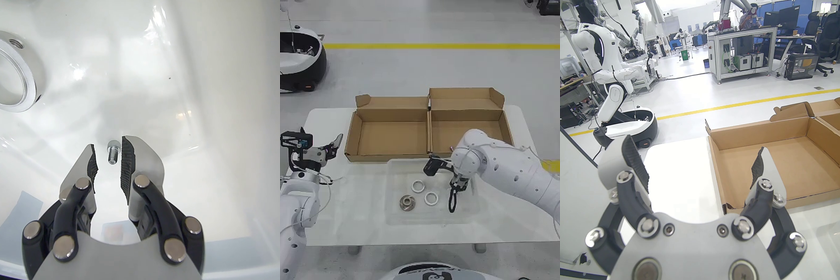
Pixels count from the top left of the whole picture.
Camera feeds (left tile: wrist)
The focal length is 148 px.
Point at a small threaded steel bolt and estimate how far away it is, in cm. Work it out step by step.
Pixel: (112, 152)
Endpoints: (114, 140), (114, 164)
Apparent size = 164 - 140 = 24 px
Real size ≈ 2.3 cm
Depth = focal length * real size / apparent size = 148 * 2.3 / 24 = 14.2 cm
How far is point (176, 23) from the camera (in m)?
0.076
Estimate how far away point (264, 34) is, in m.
0.072
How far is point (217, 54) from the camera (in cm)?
8.4
